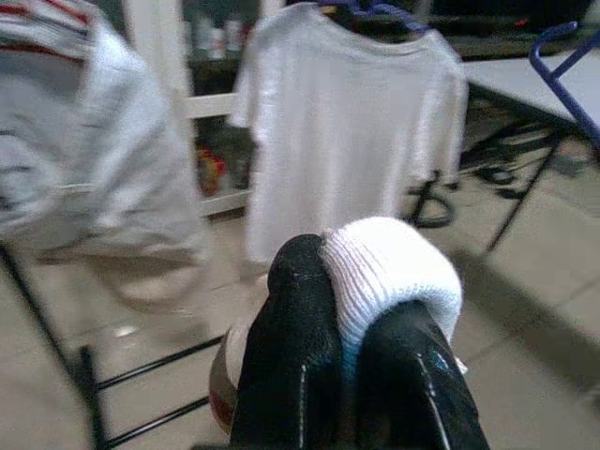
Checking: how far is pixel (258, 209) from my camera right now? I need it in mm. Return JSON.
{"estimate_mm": 868}

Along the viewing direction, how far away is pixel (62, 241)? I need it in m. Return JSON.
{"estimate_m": 0.421}

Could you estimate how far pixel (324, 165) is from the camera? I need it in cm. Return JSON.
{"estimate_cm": 78.1}

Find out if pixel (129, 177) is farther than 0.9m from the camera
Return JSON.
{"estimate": false}

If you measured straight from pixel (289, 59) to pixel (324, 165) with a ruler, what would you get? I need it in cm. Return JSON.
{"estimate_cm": 21.6}

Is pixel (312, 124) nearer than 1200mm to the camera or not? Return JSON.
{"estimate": true}

